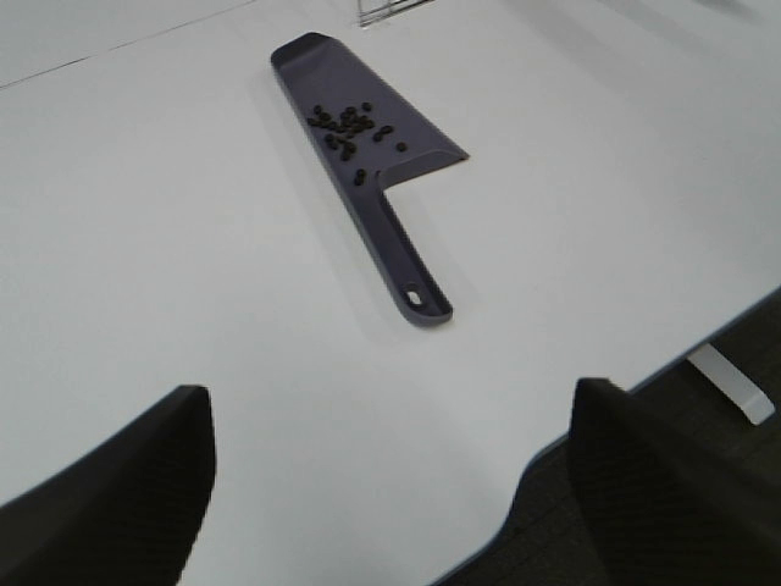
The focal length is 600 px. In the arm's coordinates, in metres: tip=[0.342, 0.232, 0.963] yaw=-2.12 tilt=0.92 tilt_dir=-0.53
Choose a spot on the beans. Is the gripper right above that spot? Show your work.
Beans: at (350, 127)
Going straight down, the gripper lands at: (389, 562)
Offset right in the picture ≈ -0.032 m
Offset up in the picture ≈ 0.323 m
Picture right, in the arm's axes = (cos(yaw), sin(yaw)) = (cos(-2.12), sin(-2.12)) = (-0.522, -0.853)
Picture up, in the arm's axes = (-sin(yaw), cos(yaw)) = (0.853, -0.522)
Move = offset right × picture right + offset up × picture up = -0.032 × (-0.522, -0.853) + 0.323 × (0.853, -0.522) = (0.292, -0.141) m
Target = tip + move = (0.342, 0.232) + (0.292, -0.141) = (0.634, 0.091) m
Distance to move = √(0.292² + (-0.141)²) = 0.324 m
Lined up (within 0.02 m)? 0.324 ≥ 0.02, so no
